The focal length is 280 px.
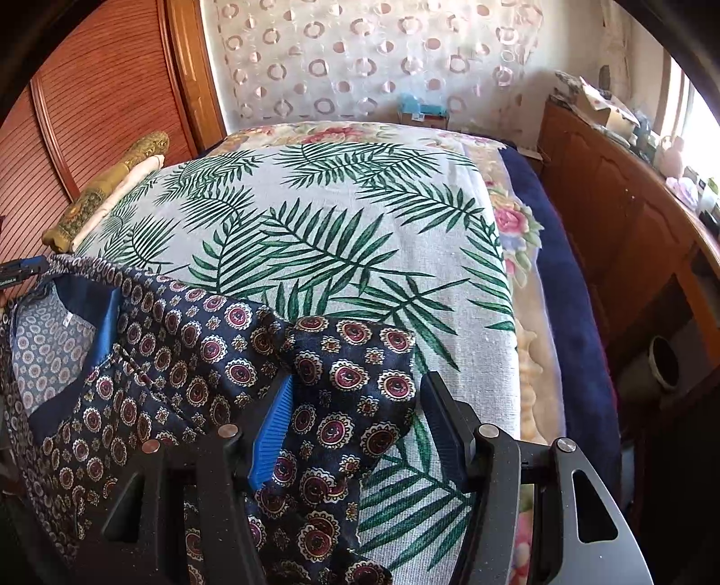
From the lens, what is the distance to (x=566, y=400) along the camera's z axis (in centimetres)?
30.7

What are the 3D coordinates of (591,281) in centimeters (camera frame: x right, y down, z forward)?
(105.0, -12.7, 92.9)

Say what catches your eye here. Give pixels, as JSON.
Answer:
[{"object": "palm-leaf bedspread", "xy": [361, 233]}]

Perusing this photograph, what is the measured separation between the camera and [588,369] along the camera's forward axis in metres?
0.331

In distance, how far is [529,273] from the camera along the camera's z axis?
1.555 feet

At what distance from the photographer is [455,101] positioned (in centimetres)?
134.9

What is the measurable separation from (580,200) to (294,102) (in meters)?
1.908

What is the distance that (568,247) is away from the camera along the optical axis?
529 millimetres

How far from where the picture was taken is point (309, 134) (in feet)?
3.387

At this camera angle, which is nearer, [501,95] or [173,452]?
[173,452]

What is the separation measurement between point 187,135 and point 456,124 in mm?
1590

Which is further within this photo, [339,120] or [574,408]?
[339,120]

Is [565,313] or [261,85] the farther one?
[261,85]

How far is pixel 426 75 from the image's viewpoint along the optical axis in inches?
50.05

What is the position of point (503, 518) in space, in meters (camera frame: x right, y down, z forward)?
(0.032, 0.046, 0.043)

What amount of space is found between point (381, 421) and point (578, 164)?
163.9 cm

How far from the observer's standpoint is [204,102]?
143.6cm

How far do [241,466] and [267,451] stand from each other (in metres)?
0.013
